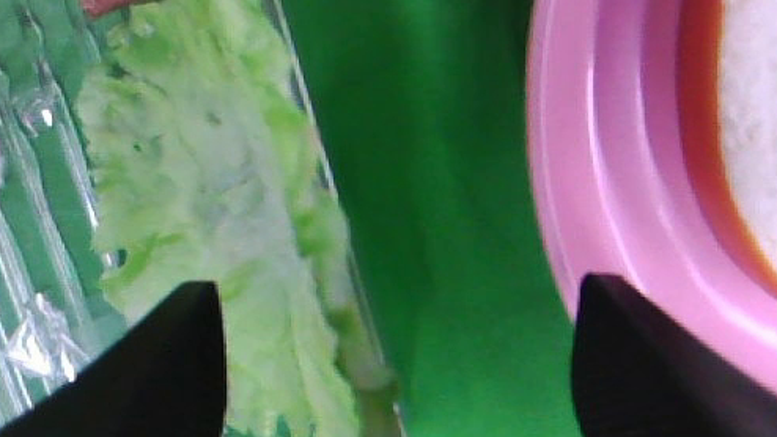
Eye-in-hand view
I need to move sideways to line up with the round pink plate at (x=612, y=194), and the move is 1.7 inches to the right.
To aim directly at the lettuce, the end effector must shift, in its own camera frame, up.
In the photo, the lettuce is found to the left of the gripper.
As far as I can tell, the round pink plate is 6.1 inches from the camera.
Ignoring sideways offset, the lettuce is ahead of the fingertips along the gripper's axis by 2.1 inches.
